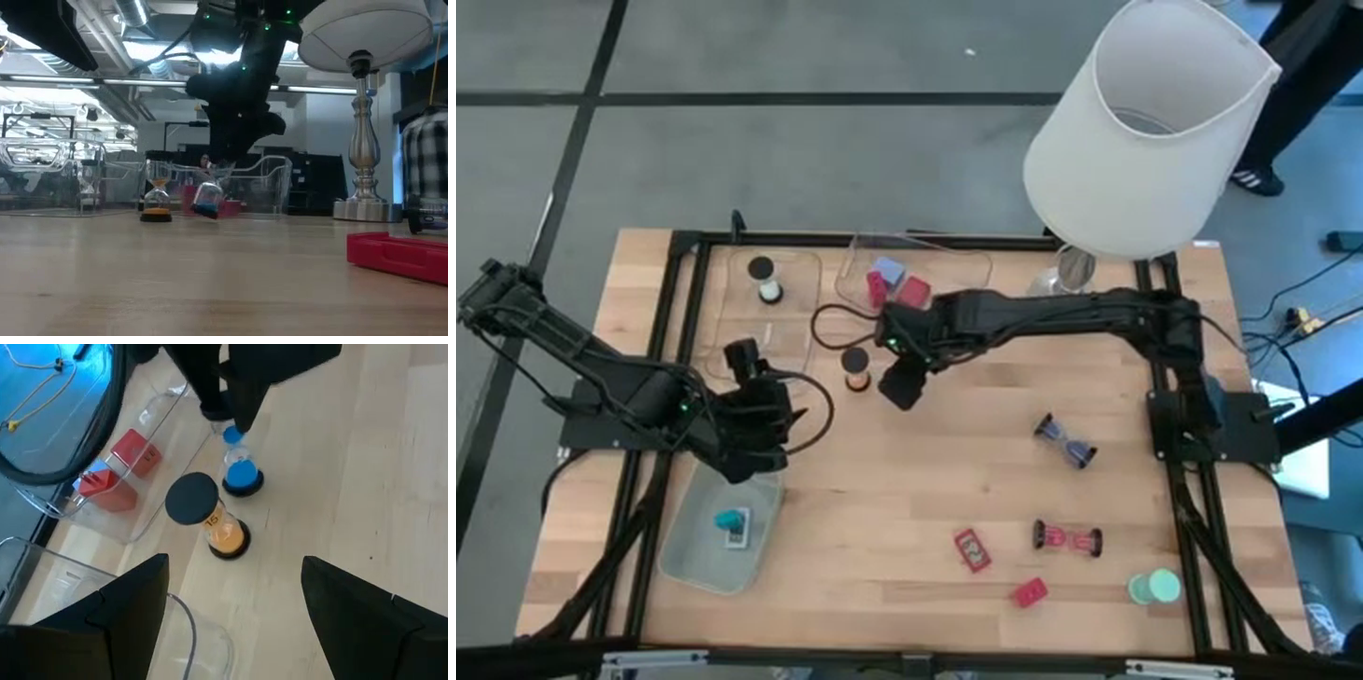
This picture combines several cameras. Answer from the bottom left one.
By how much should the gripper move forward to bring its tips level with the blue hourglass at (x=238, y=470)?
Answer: Looks like 22.7 cm.
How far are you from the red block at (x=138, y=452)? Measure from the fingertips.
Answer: It measures 33.2 cm.
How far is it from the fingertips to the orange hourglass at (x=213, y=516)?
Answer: approx 14.1 cm
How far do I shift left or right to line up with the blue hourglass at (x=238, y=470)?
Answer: 2.4 cm to the right or so.
